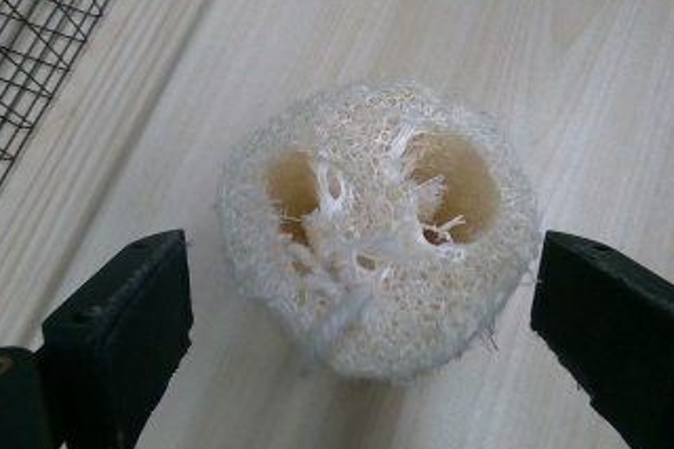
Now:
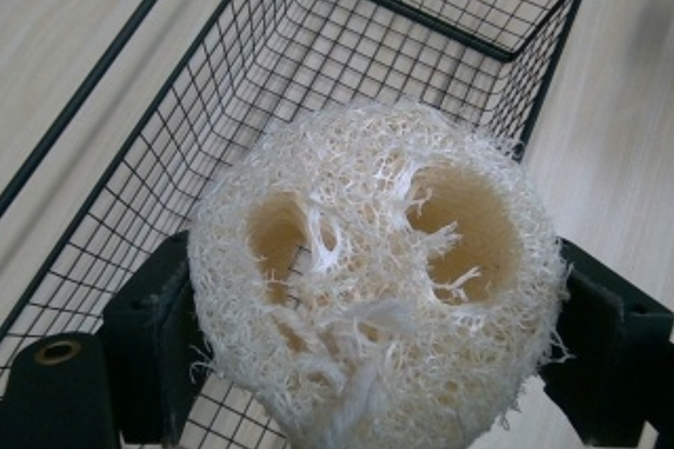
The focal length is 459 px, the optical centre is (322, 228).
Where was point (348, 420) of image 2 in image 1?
moved
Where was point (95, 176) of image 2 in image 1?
out of view
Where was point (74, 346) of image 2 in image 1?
on the gripper
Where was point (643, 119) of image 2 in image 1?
out of view
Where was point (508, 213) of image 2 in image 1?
moved
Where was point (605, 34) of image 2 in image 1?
out of view
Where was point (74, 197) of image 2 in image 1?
out of view
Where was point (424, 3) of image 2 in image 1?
out of view
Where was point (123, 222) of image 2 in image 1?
out of view
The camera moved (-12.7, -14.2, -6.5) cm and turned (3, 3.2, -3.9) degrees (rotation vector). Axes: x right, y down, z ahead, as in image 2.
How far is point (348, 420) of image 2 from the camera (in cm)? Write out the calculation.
In image 1: it moved, so can't triangulate
Depth ≈ 5.2 cm
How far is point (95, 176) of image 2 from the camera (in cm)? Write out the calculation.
In image 1: out of view, so can't triangulate
Depth ≈ 26.0 cm
